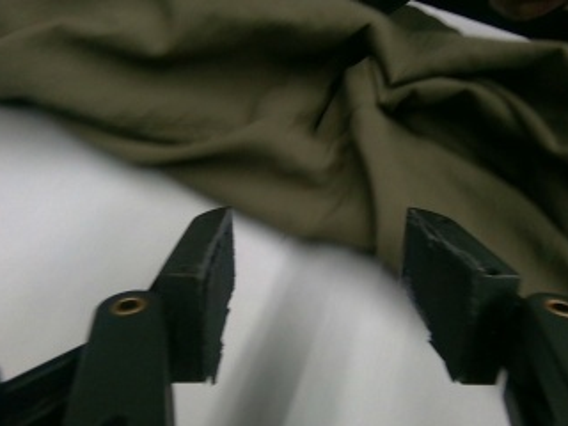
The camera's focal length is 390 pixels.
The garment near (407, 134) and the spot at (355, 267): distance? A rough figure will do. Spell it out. seventy-three millimetres
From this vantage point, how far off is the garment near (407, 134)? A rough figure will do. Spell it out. one hundred ninety-one millimetres
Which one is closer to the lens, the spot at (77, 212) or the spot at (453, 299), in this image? the spot at (453, 299)
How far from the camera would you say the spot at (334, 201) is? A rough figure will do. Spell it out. one hundred seventy-four millimetres
